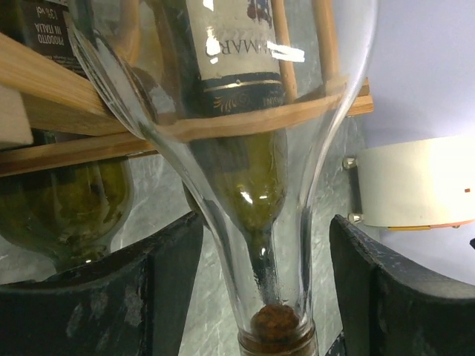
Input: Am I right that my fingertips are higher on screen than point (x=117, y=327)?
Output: yes
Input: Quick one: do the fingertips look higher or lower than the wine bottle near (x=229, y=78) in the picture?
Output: lower
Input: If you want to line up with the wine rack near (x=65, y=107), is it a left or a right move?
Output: left
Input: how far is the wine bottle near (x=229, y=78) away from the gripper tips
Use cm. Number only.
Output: 8.4
